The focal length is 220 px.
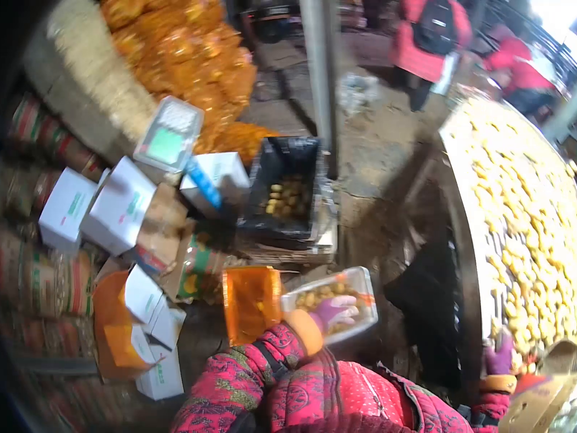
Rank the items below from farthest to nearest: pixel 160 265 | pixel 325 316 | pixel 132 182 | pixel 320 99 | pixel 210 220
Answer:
pixel 210 220, pixel 160 265, pixel 132 182, pixel 320 99, pixel 325 316

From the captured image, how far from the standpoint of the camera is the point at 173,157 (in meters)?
0.527

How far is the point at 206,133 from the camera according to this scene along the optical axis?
1.568 meters

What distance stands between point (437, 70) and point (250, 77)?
170.8 centimetres

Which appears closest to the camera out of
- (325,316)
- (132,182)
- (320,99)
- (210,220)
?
(325,316)

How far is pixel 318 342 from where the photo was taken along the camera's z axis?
391 mm

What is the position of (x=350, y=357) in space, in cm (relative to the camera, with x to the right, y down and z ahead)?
(36.2, 88.6, 114.9)

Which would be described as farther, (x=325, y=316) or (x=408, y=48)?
(x=408, y=48)

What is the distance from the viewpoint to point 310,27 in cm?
54.2

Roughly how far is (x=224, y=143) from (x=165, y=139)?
980mm

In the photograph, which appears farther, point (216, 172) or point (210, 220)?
point (210, 220)

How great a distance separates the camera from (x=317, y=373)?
0.902ft

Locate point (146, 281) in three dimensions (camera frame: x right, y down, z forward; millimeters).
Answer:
(-822, 358, 1043)

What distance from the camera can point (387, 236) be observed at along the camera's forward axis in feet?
4.251

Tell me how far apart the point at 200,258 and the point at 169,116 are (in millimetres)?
824

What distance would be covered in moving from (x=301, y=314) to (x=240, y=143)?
4.110 feet

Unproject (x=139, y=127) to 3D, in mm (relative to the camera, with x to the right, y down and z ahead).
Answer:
(-774, -443, 875)

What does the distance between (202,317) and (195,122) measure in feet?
4.036

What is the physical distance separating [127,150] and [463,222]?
1.447 m

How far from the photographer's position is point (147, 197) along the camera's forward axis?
3.356ft

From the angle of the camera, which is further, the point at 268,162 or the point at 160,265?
the point at 160,265

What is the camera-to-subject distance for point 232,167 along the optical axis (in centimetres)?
117.8

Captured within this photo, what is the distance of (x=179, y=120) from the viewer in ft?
1.842
